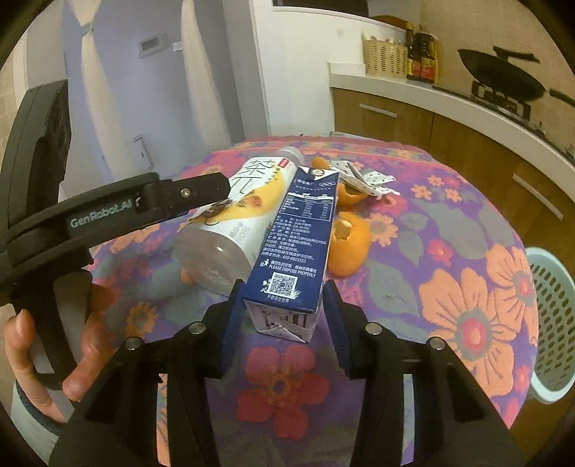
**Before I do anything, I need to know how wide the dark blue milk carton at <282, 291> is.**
3.7 cm

